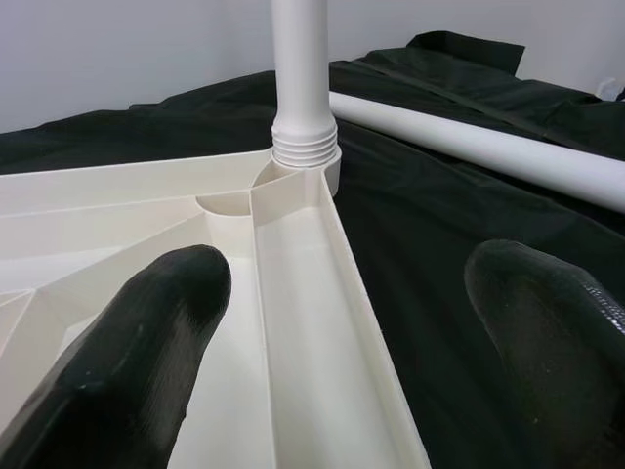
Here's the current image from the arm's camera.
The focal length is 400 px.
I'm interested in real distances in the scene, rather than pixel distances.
range pixel [210, 44] to pixel [209, 296] ... 18.4 in
distance from camera to pixel [326, 328] ... 8.5 in
distance between pixel [537, 370] and pixel [366, 384] ... 4.7 in
pixel [537, 370]/pixel [366, 384] farther from lens ... pixel [366, 384]
distance from camera to pixel [209, 296] ... 3.4 in
pixel [535, 371] observed depth ... 3.0 in
